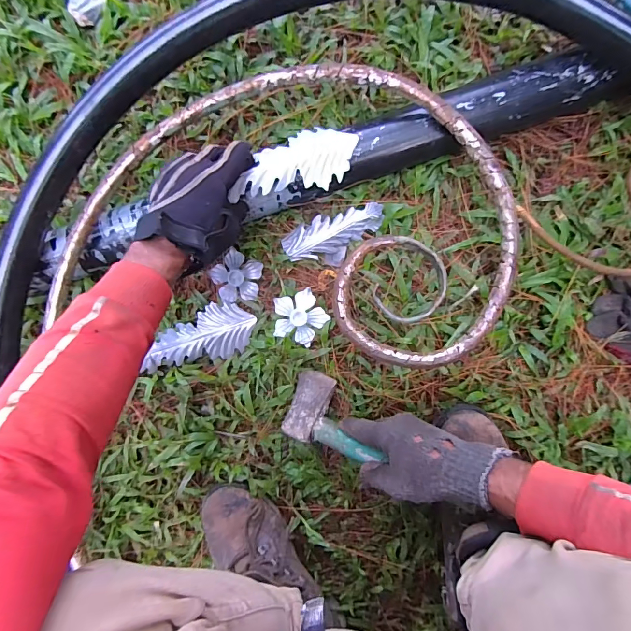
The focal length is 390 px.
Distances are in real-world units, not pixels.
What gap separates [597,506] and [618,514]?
0.014 metres

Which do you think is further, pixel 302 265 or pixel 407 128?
pixel 302 265

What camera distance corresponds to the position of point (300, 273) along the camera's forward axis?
55.9 centimetres

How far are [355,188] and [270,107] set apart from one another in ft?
0.554

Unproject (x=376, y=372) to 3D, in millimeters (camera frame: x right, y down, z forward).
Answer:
(86, 80, 548)

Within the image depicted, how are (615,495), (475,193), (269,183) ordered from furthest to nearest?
(475,193) > (269,183) > (615,495)

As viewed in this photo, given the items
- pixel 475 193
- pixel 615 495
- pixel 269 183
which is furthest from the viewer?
pixel 475 193

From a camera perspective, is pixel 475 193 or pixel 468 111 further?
pixel 475 193

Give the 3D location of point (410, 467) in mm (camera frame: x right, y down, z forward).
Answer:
(102, 164, 416)

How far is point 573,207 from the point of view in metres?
0.507

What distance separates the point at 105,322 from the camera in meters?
0.317

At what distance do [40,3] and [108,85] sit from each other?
0.240 m

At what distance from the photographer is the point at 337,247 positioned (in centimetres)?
54.8

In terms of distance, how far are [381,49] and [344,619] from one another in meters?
0.801

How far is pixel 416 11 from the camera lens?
20.89 inches

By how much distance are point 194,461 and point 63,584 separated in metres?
0.314

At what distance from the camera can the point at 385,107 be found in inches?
21.20

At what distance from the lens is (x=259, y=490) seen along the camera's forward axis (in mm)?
556

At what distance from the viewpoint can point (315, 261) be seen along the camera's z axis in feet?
1.811

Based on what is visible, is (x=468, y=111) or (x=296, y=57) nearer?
(x=468, y=111)

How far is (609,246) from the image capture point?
51.6 centimetres

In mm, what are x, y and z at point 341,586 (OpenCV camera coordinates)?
(37, 390, 557)

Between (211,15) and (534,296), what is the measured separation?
0.534 meters
